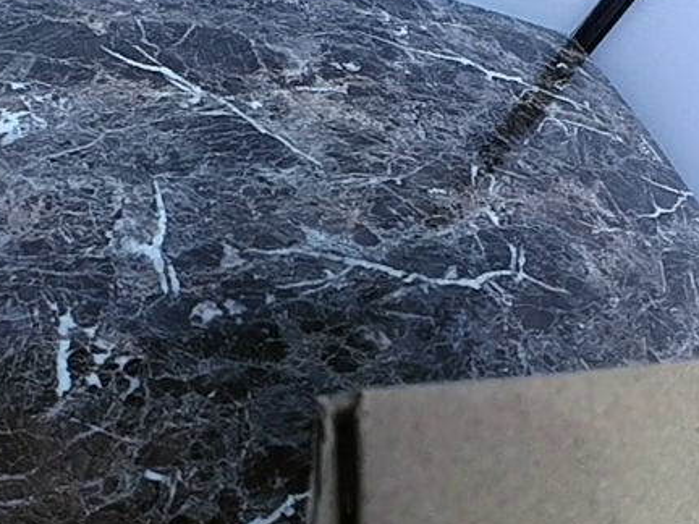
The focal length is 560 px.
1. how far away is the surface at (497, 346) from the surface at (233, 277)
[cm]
16.0 cm
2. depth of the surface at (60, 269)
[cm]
23.8 cm
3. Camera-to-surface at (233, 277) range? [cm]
27.6 cm
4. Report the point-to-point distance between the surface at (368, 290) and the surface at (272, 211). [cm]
7.0 cm
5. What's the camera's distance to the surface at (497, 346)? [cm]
32.2 cm
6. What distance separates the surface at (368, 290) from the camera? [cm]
30.6 cm
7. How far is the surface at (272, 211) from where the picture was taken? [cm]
31.0 cm
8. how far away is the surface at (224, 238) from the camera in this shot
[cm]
28.6 cm
